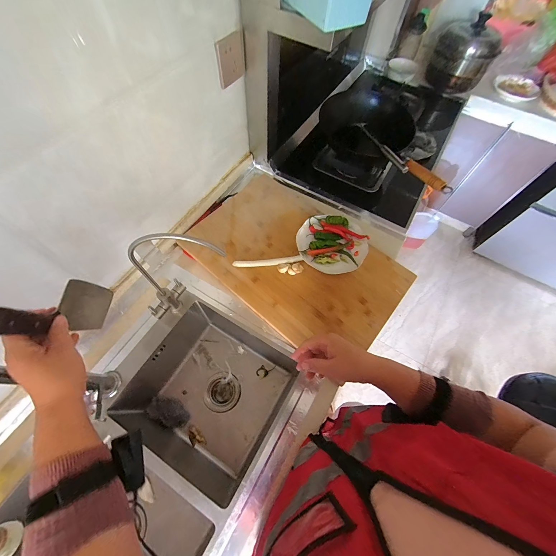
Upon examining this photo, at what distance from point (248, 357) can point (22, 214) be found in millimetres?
611

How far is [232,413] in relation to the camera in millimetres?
735

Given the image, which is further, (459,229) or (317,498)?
(459,229)

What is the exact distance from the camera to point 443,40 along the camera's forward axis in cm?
103.4

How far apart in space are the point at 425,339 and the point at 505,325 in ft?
1.717

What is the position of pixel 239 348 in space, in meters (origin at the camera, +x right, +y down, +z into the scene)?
(-0.120, 0.221, 0.796)

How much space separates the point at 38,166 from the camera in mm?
393

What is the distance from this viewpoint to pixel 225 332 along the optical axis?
815mm

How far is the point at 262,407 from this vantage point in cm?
74.1

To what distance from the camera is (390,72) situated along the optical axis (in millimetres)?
1126

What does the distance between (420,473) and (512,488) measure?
2.77 inches

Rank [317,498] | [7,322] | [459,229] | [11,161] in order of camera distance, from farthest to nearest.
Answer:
[459,229]
[11,161]
[317,498]
[7,322]

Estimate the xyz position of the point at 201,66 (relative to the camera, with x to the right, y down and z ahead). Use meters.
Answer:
(-0.170, -0.471, 0.562)

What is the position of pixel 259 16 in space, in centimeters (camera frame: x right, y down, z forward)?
(-4.0, -56.9, 55.0)

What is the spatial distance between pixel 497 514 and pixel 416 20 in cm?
160.5

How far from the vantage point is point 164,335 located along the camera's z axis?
0.651m

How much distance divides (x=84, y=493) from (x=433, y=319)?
160.3 centimetres

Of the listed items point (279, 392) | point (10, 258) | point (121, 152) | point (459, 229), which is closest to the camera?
point (10, 258)

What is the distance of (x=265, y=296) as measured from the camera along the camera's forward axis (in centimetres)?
67.6

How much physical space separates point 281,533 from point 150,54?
763 mm

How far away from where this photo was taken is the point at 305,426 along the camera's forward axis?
557mm

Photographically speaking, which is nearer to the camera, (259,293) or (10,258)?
(10,258)

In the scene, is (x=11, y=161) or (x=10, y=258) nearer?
(x=11, y=161)
